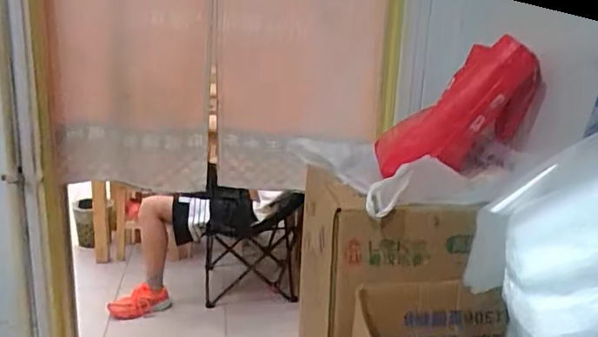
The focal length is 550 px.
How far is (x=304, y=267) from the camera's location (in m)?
1.01

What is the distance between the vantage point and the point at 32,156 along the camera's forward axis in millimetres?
1243

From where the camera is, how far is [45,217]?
1.29m

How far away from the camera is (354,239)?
83.5 cm

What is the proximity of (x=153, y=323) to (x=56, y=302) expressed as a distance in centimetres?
109.1

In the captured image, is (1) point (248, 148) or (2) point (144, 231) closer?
(1) point (248, 148)

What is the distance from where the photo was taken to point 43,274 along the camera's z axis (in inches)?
52.82

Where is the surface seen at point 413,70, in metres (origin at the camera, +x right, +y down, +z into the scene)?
(0.265, -0.226, 1.263)

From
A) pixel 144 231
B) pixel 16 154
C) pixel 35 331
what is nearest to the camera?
pixel 16 154

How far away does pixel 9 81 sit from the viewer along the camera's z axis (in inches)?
47.77

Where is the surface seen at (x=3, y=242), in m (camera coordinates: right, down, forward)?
(-0.691, 0.173, 1.273)

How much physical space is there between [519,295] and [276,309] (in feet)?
7.08

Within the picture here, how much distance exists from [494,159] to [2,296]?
114.9 cm

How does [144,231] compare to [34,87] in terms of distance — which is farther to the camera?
[144,231]

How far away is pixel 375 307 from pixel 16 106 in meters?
0.89

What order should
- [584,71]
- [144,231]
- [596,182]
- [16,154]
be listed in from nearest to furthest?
[596,182] < [584,71] < [16,154] < [144,231]

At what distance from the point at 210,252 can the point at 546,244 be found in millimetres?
2279

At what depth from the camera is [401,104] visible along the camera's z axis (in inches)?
55.20

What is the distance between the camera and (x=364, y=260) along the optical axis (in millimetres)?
849

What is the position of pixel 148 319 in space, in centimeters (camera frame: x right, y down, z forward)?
(-69.1, 69.1, 249.7)

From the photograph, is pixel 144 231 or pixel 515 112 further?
pixel 144 231

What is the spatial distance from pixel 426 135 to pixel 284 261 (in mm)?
1692

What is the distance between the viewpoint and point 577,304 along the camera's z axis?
339mm
